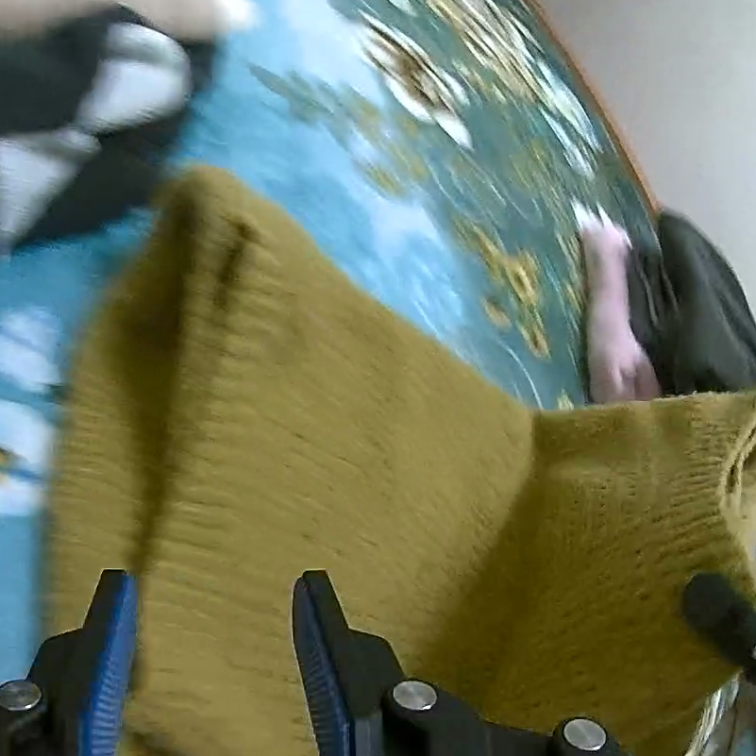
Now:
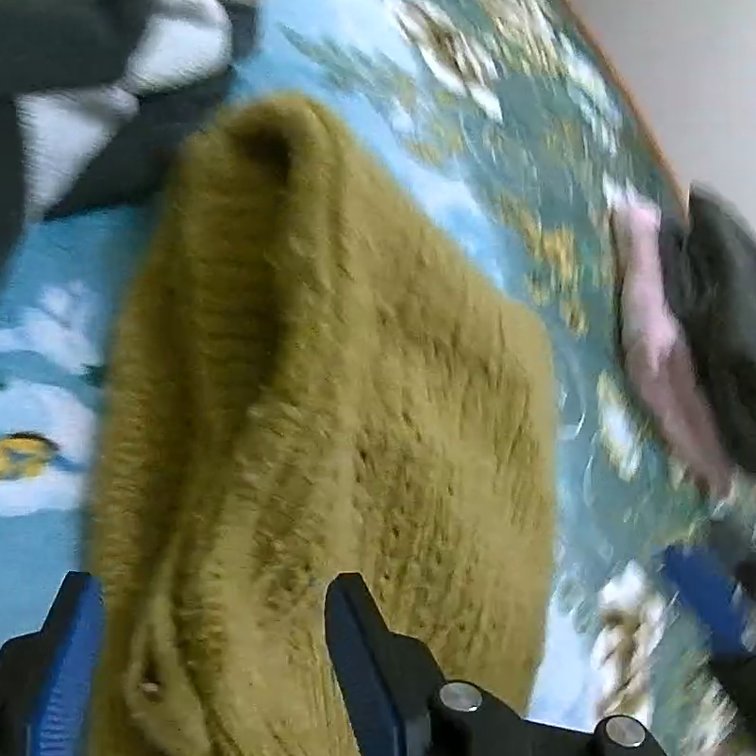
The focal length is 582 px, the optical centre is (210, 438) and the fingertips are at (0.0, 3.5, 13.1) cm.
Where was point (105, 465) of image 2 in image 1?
[61, 476]
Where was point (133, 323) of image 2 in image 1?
[92, 346]
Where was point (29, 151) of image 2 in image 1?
out of view
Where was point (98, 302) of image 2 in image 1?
[58, 326]
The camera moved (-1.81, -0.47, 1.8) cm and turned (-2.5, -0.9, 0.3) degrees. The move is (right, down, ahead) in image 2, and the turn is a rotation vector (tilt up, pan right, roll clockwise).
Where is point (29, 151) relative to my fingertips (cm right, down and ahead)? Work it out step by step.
Match in image 1: out of view, so can't triangulate
Depth ≈ 17.2 cm
Right of the camera ≈ -6.1 cm
Down from the camera ≈ -9.7 cm
From the fingertips = (right, down, depth) - fingertips = (-6.1, -9.7, 17.2) - (0.0, 3.5, 13.1) = (-6.1, -13.2, 4.1) cm
Between the fingers? no
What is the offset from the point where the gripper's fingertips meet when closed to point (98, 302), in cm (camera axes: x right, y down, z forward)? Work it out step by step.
Match in image 1: (58, 326)
Lens distortion: too large to triangulate
Depth ≈ 21.6 cm
Right of the camera ≈ -4.3 cm
Down from the camera ≈ -5.2 cm
From the fingertips = (right, down, depth) - fingertips = (-4.3, -5.2, 21.6) - (0.0, 3.5, 13.1) = (-4.3, -8.7, 8.5) cm
Between the fingers? no
